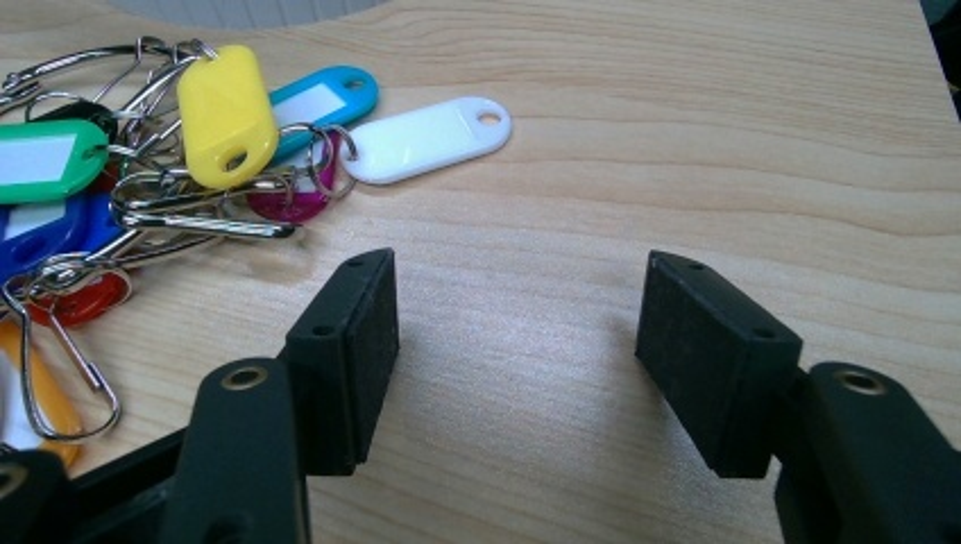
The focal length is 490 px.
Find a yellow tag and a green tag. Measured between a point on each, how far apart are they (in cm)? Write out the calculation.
Yellow tag: pixel (232, 137), depth ≈ 10.9 cm
Green tag: pixel (50, 150), depth ≈ 11.3 cm
Gap across the image ≈ 4.4 cm
Depth gap = 11.3 - 10.9 = 0.4 cm
Distance = √(gap across the image² + depth gap²) = √(4.4² + 0.4²) = 4.4 cm
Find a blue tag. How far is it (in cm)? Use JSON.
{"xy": [332, 96], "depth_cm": 13.7}
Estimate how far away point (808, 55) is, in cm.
15.7
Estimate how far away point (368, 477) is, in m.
0.095
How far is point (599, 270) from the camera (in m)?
0.118
